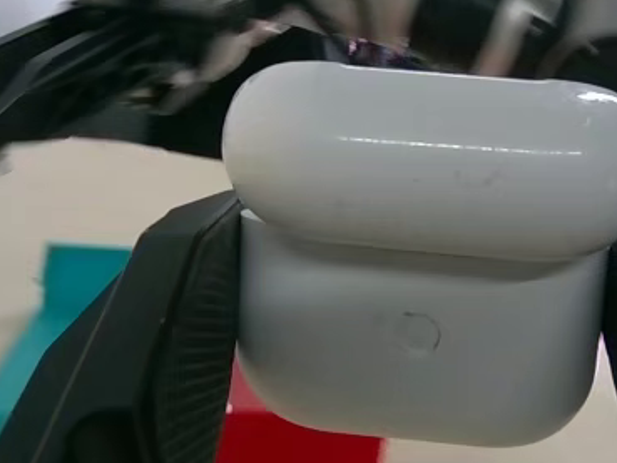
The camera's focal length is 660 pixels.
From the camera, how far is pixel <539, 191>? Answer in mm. 72mm
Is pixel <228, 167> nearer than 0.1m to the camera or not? Yes
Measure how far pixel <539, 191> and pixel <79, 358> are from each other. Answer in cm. 5cm
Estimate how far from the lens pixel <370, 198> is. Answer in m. 0.08m
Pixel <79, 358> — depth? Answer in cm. 7cm
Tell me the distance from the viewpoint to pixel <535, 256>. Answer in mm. 77mm
